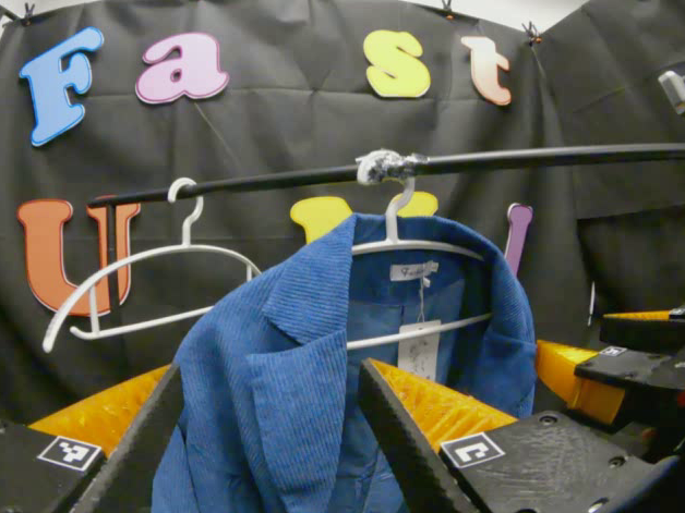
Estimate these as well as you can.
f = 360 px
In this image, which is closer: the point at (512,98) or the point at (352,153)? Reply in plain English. Of the point at (512,98) and the point at (352,153), the shallower in depth is the point at (352,153).
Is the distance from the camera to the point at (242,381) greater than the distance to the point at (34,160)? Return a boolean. False
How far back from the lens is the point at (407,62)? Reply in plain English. The point at (407,62) appears at a camera distance of 71.8 cm.
